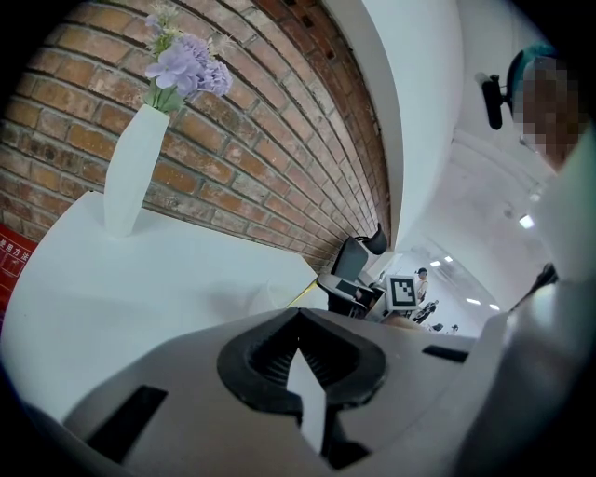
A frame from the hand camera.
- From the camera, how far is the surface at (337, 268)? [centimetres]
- About 82.9 centimetres.
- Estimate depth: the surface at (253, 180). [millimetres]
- About 376 millimetres.
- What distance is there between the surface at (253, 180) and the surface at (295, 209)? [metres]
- About 0.208 metres.
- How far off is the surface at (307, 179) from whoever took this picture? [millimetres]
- About 482 millimetres.
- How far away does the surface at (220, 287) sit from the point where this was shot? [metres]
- About 0.265 metres.
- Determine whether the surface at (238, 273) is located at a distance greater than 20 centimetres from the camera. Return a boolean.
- True
